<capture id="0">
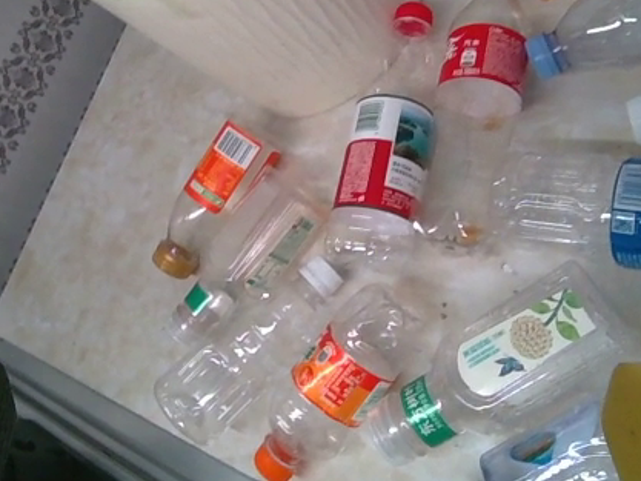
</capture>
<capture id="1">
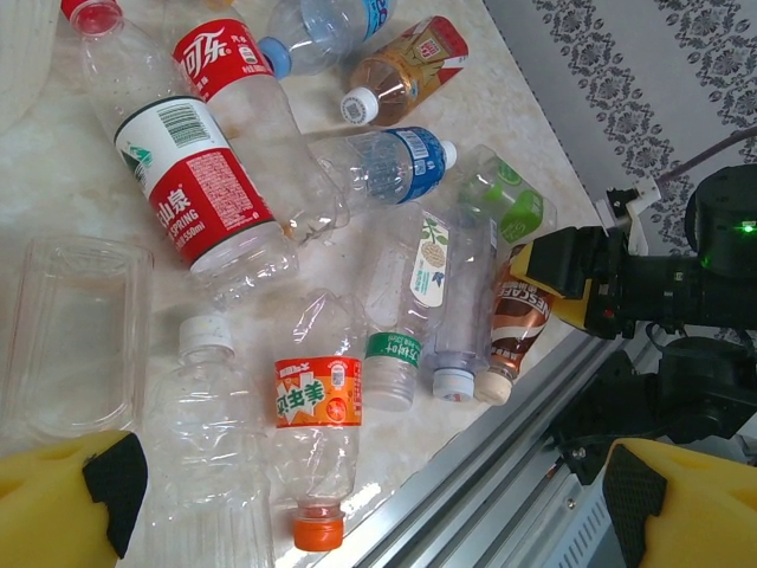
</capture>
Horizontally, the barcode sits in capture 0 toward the right.
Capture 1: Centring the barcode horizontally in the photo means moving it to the right.
